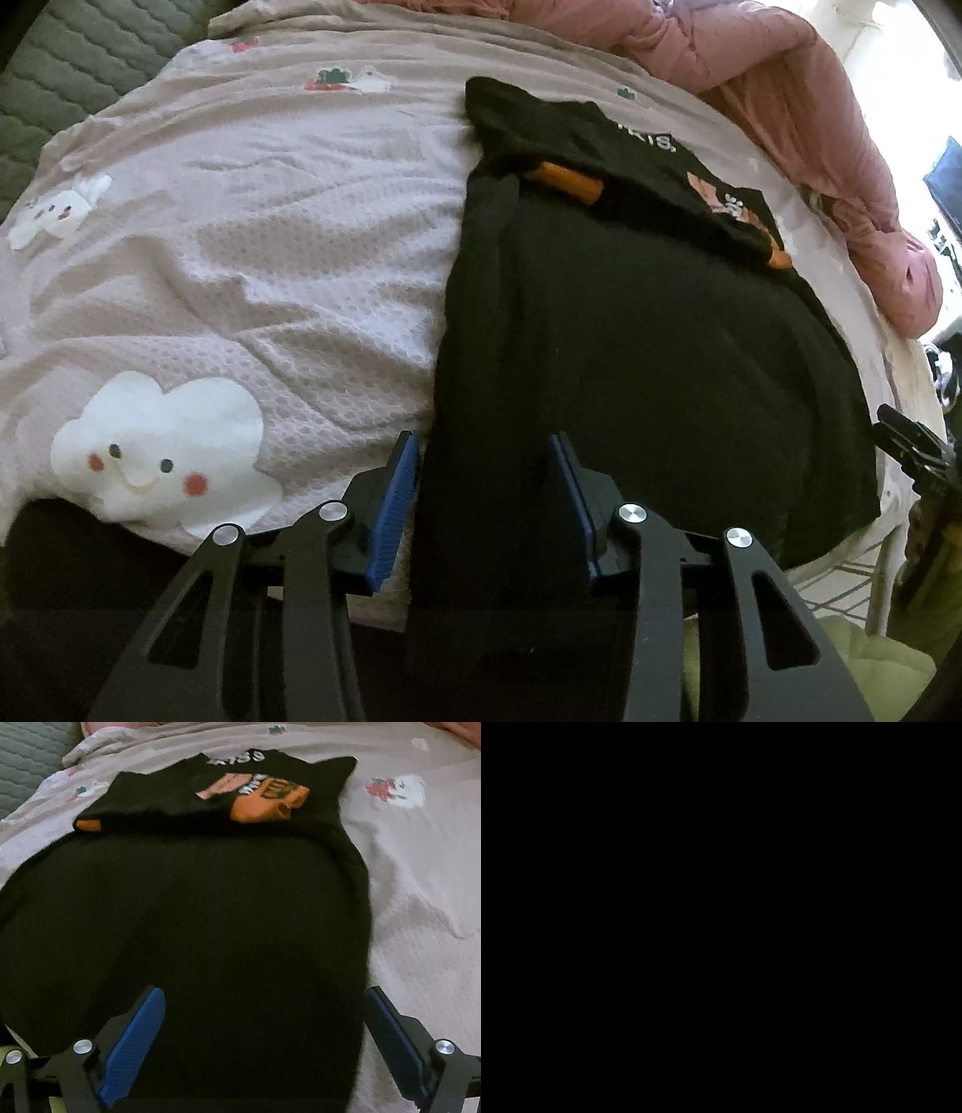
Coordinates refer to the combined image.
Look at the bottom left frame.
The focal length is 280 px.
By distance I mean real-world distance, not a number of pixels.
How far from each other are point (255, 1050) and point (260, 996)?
29 mm

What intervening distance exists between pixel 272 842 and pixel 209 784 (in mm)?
157

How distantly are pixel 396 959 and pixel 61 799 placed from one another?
0.68 metres

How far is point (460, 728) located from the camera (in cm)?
32.8

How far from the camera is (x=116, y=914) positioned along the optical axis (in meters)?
0.20

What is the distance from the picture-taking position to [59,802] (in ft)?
1.56

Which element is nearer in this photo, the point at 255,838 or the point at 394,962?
the point at 394,962

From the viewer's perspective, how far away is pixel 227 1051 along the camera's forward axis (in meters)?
0.13

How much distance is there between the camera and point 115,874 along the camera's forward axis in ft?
0.78

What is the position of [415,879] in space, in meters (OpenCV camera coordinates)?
(0.130, -0.029, 0.173)

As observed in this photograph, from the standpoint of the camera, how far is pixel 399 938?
151 millimetres

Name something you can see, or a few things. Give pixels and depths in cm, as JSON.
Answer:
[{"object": "garment", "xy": [178, 926], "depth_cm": 17.9}]

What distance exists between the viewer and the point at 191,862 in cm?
22.5

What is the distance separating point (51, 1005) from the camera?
0.514 feet

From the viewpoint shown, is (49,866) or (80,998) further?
(49,866)

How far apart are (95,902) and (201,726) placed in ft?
1.87

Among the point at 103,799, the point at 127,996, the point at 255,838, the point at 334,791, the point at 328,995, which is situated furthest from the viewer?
the point at 103,799

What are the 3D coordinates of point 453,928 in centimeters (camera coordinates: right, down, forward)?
(14.5, 0.7, 14.6)
